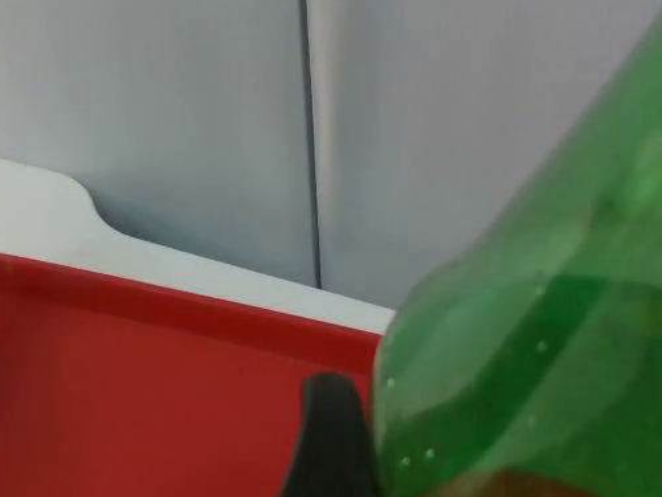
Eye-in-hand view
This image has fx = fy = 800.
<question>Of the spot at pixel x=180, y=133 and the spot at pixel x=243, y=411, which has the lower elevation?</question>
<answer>The spot at pixel x=243, y=411.</answer>
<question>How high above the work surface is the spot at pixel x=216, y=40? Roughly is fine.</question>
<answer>About 4 inches.</answer>
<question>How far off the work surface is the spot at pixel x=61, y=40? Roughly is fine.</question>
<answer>About 3 inches.</answer>
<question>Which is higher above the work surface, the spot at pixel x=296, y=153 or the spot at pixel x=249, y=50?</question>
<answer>The spot at pixel x=249, y=50.</answer>
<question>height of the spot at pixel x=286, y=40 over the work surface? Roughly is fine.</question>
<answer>About 4 inches.</answer>
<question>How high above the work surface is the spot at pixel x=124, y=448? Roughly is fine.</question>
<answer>About 0 inches.</answer>
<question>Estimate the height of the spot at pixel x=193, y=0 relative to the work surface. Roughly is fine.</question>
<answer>About 4 inches.</answer>
